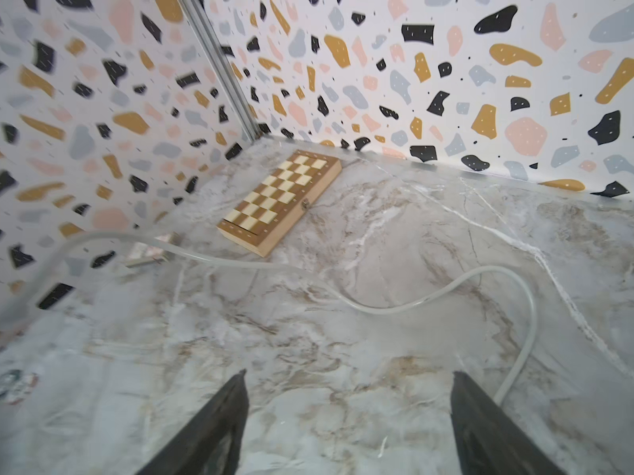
TCP to the chessboard at (279, 201) along tool axis (m):
0.41
the chessboard at (279, 201) L-R distance from jaws (m; use signs: + is right):
-0.13
